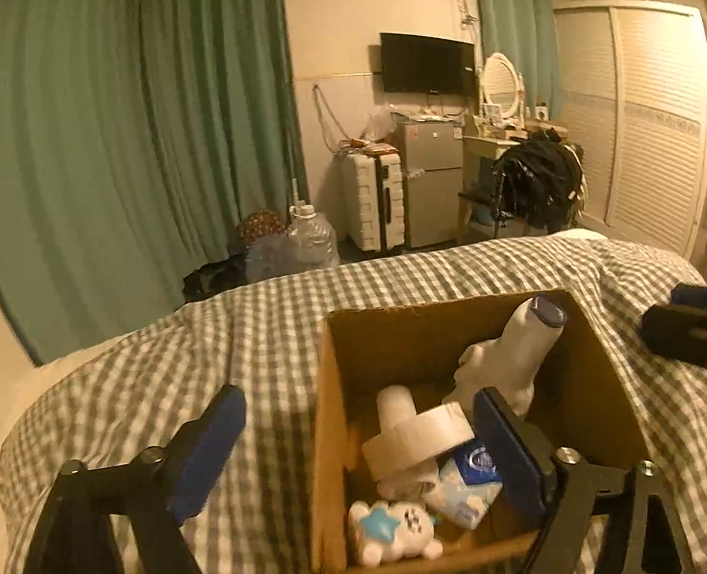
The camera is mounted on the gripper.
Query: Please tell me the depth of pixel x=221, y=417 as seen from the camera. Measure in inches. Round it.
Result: 4 in.
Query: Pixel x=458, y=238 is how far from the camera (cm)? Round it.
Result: 172 cm.
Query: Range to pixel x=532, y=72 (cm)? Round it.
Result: 188 cm.
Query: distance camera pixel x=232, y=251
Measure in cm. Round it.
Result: 215 cm.
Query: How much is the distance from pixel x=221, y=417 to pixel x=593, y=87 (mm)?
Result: 3072 mm.
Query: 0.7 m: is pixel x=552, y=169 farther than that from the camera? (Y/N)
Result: Y.
